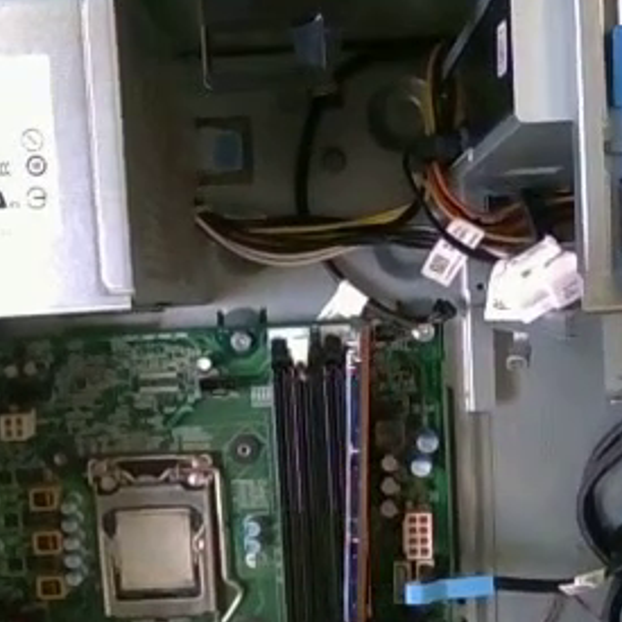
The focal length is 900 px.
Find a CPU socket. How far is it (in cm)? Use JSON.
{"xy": [157, 503], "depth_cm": 35.9}
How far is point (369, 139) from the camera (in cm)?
35.7
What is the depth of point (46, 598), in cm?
36.3
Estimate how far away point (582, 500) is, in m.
0.367
